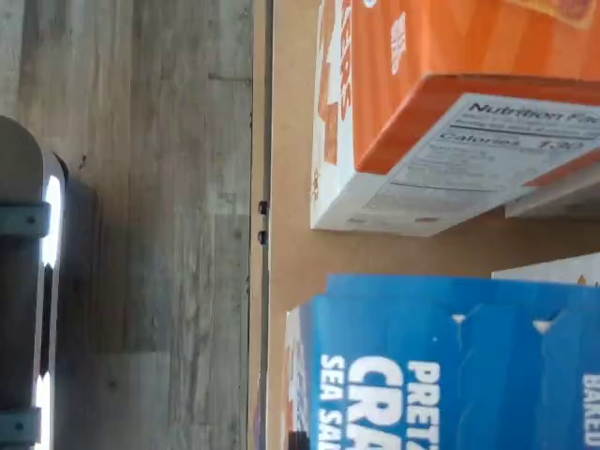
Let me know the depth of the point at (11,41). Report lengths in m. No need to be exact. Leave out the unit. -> 1.06
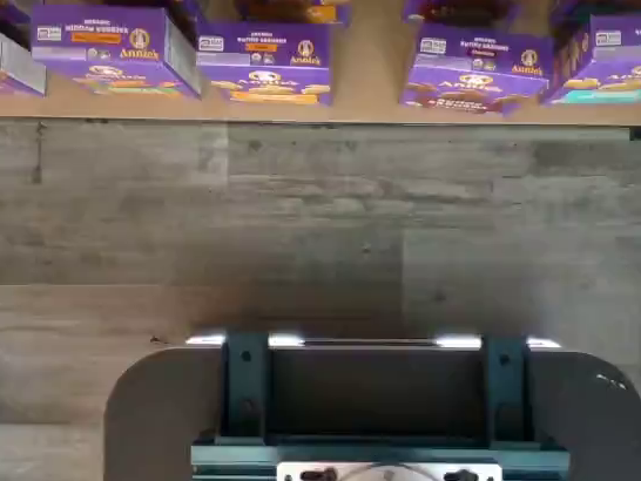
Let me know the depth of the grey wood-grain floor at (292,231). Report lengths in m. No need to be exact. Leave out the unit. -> 1.00
